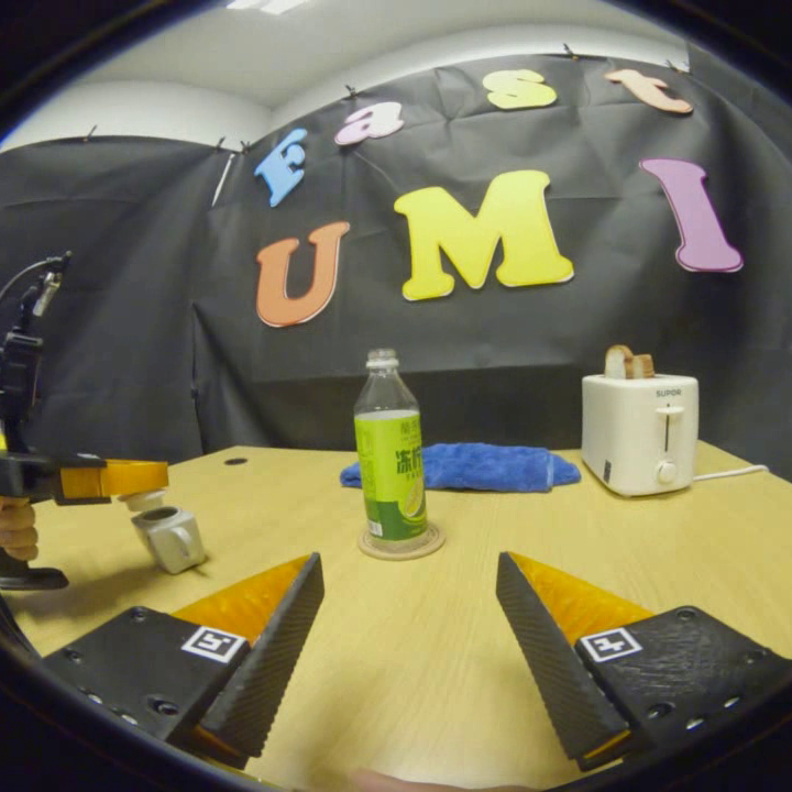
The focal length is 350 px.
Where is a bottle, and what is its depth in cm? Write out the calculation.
Pixel: (384, 410)
Endpoints: (357, 451), (421, 446)
Span in the image = √((421 − 357)² + (451 − 446)²) = 64 px
True span ≈ 5.8 cm
Depth = focal length × true span / span in the image = 350 × 5.8 / 64 = 31.7 cm
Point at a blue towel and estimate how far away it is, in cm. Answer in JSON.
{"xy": [462, 465], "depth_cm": 51.4}
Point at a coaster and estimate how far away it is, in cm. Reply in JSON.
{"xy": [424, 548], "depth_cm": 32.4}
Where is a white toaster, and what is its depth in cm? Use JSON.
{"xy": [638, 410], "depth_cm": 34.7}
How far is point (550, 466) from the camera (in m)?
0.484
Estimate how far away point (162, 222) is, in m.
0.799
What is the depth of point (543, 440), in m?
0.633
